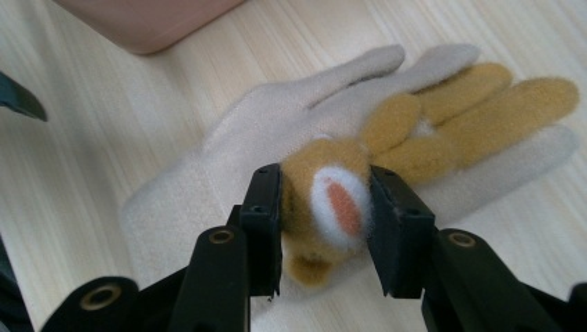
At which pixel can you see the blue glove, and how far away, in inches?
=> not in the image
depth from camera for the mustard-yellow fuzzy glove @ (457, 104)
=> 4.0 inches
Locate the cream fuzzy glove and estimate the distance from the camera (inches).
=> (256, 130), 4.4 inches
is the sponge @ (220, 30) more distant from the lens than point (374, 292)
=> sponge not visible
